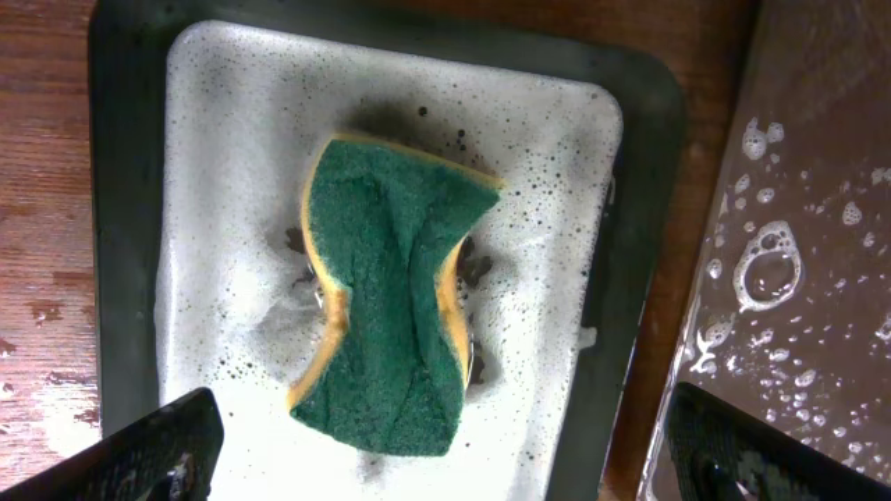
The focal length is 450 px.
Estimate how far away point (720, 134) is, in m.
0.20
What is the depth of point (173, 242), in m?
0.17
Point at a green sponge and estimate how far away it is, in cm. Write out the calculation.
Position in the image: (394, 299)
Endpoints: (359, 448), (409, 149)
Span in the image = sqrt((409 - 359)^2 + (448 - 149)^2) = 303 px
True span: about 11.1 cm
Depth = focal length * true span / span in the image = 450 * 11.1 / 303 = 16.5 cm
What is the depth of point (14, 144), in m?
0.17
